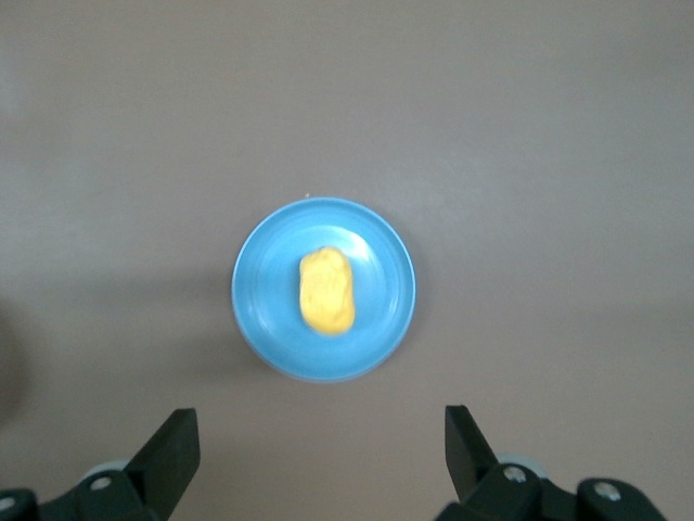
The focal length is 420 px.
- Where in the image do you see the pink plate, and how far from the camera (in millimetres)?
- I don't see a pink plate.
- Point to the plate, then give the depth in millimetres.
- 260,326, 462 millimetres
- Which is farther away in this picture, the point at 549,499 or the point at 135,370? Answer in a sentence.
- Of the point at 549,499 and the point at 135,370, the one sitting further away is the point at 135,370.
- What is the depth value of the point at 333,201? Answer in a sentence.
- The distance from the camera to the point at 333,201 is 459 millimetres.
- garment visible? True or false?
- false
